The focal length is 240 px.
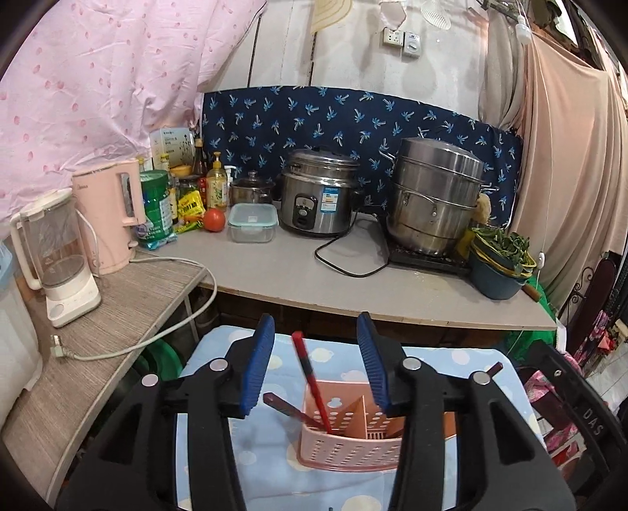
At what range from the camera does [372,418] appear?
24.9cm

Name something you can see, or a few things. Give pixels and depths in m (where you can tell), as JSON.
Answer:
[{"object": "spotted blue cloth", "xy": [261, 460]}, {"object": "pink slotted basket", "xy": [345, 444], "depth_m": 0.174}]

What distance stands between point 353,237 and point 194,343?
24.22 inches

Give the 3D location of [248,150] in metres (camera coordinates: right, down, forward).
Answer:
(-0.293, -0.461, 0.972)

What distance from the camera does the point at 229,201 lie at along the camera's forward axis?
88.3cm

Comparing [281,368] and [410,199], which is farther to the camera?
[410,199]

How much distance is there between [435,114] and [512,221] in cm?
56.4

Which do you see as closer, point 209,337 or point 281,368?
point 281,368

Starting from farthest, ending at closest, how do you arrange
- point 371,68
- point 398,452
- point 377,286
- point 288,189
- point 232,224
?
point 371,68, point 288,189, point 232,224, point 377,286, point 398,452

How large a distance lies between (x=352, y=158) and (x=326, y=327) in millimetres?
522

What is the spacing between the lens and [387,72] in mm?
810

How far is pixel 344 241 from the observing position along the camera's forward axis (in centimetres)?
79.1

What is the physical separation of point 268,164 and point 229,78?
1.656ft

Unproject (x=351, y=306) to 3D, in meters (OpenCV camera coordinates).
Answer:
(0.078, 0.110, 0.501)

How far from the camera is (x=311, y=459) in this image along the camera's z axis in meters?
0.221

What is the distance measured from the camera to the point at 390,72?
807 millimetres

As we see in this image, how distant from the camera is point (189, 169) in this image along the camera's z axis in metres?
0.823

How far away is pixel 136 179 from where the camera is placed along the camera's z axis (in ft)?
1.321
